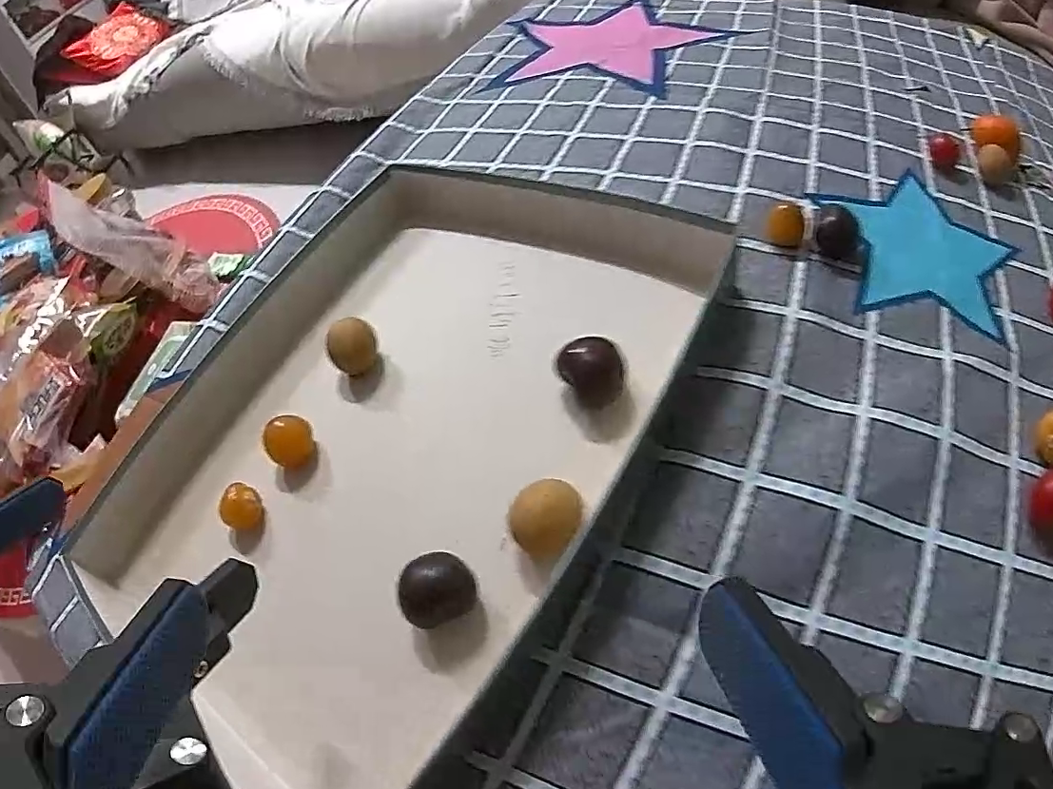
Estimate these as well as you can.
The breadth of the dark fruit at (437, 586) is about 27 mm.
